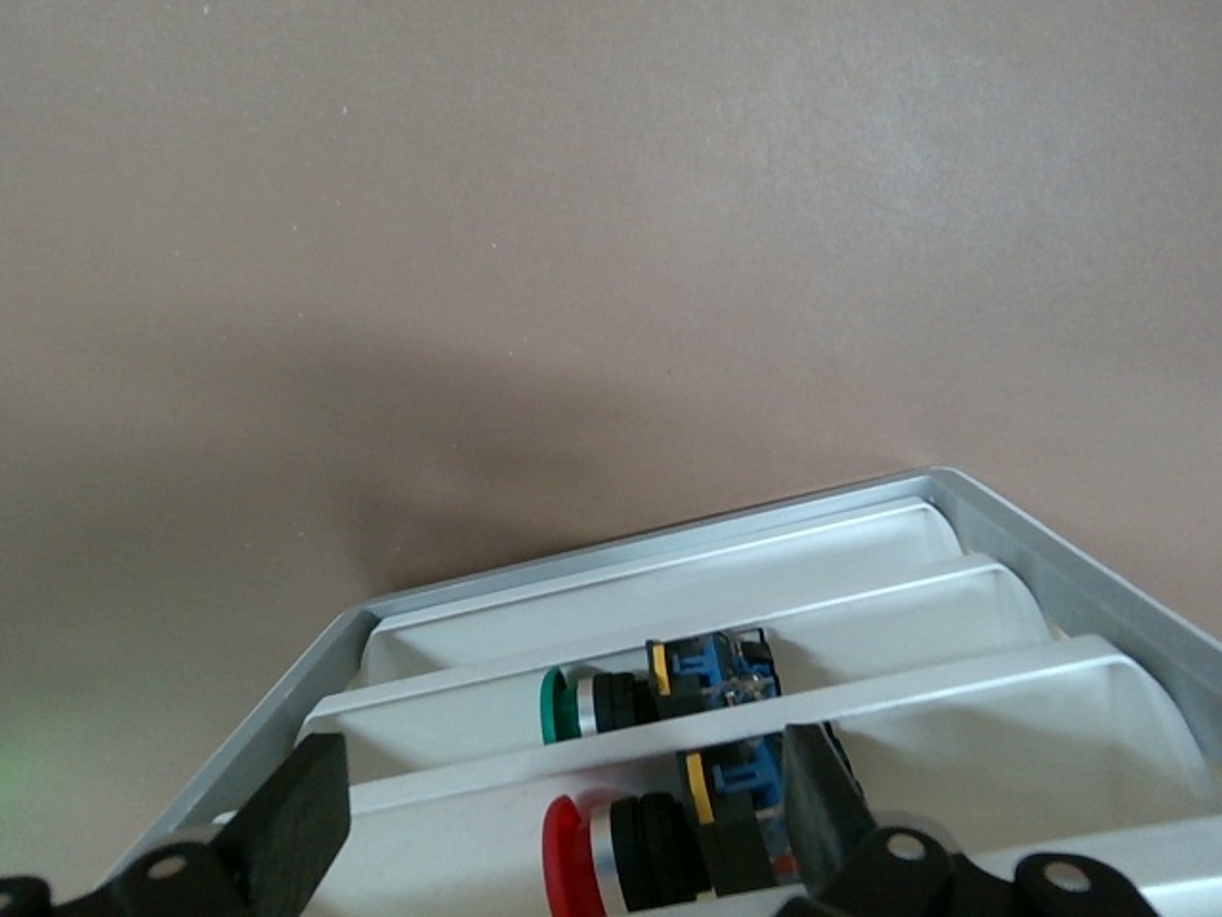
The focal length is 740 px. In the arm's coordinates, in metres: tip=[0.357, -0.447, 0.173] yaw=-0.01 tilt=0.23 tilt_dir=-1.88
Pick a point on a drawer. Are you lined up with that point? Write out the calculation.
Drawer: at (764, 574)
Spot straight below the gripper: (620, 485)
Error right in the image ≈ 0.062 m
Error up in the image ≈ -0.028 m
Image right, in the arm's axes = (cos(yaw), sin(yaw)) = (cos(-0.01), sin(-0.01)) = (1.000, -0.010)
Image up, in the arm's axes = (-sin(yaw), cos(yaw)) = (0.010, 1.000)
Move = error right × image right + error up × image up = 0.062 × (1.000, -0.010) + (-0.028) × (0.010, 1.000) = (0.062, -0.029) m
Goal = tip + move = (0.357, -0.447) + (0.062, -0.029) = (0.419, -0.476) m
Length of the move = √(0.062² + (-0.029)²) = 0.068 m
Lined up (within 0.02 m)? 0.068 ≥ 0.02, so no
